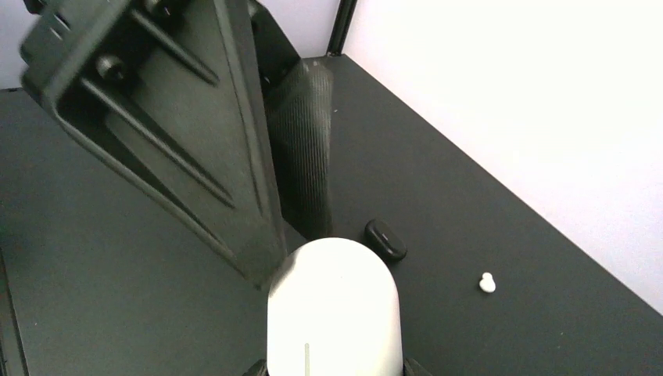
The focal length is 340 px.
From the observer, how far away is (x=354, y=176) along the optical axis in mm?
552

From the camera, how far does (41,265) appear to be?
0.34 metres

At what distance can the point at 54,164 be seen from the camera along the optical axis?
41.8 centimetres

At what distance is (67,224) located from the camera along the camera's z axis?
370 millimetres

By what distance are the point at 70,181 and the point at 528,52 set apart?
0.71 meters

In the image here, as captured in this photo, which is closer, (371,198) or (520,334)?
(520,334)

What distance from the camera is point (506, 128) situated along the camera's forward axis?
633 millimetres

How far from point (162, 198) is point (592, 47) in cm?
63.8

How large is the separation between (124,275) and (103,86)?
0.31 metres

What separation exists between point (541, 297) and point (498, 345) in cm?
12.6

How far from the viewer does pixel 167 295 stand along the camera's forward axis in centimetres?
34.7

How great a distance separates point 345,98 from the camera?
716 millimetres

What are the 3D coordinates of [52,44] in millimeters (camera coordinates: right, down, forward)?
(-84, -44, 102)

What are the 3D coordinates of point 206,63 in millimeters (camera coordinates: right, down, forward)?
(-37, -38, 102)

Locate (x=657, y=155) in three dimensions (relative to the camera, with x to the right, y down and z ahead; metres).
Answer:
(0.477, -0.048, 0.484)

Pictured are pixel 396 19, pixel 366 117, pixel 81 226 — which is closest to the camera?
pixel 81 226

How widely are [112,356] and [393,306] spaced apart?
31.1cm

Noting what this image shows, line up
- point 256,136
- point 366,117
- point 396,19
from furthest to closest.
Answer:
point 396,19, point 366,117, point 256,136

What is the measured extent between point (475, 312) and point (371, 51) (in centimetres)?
63.3

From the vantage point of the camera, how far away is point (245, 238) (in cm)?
10.8

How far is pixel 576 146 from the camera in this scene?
55.5 centimetres

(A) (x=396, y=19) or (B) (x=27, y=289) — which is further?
(A) (x=396, y=19)

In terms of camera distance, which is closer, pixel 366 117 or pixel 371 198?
pixel 371 198
